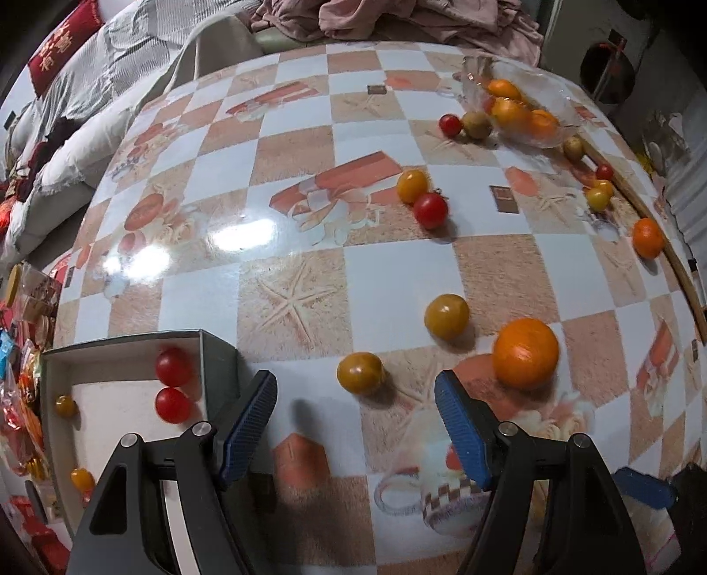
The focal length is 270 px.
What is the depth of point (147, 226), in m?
0.178
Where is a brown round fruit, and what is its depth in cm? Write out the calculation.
Location: (447, 312)
Edges: (436, 336), (457, 295)
Apparent size = sqrt((457 - 436)^2 + (336 - 295)^2) = 46 px
Physical size: about 2.3 cm
Depth = focal length * physical size / apparent size = 270 * 2.3 / 46 = 13.5 cm
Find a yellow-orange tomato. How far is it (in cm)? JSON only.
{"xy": [413, 182], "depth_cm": 15.3}
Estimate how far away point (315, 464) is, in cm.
12.2
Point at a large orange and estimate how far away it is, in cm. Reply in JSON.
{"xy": [526, 348], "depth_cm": 10.7}
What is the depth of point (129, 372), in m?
0.136
